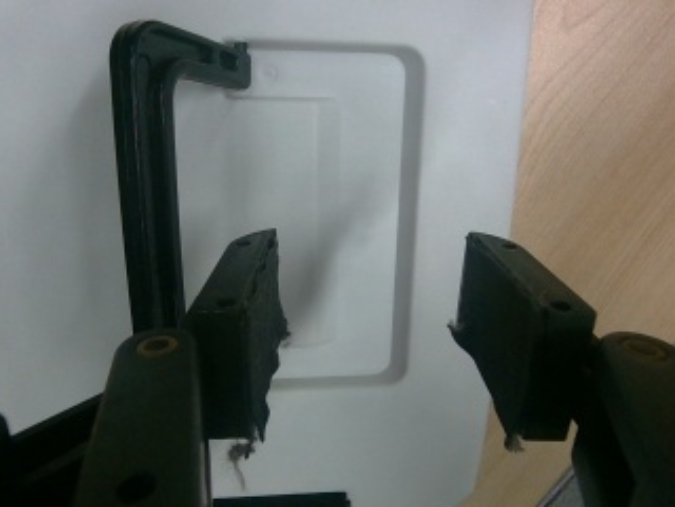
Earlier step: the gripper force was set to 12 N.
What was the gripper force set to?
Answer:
12 N
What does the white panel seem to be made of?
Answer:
Smooth white plastic
Depth of the handle at (146, 180) from the viewer (millimeters)?
Answer:
97mm.
Kindly provide the distance between the surface at (252, 406) and the handle at (146, 180). Measure in millimeters.
Answer:
~52mm
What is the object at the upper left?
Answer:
It is a dark handle attached to a white surface.
Check which of the surface at (484, 362) and the surface at (285, 389) is farther from the camera.
Answer:
That would be the surface at (285, 389).
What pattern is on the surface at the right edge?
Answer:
Woodgrain
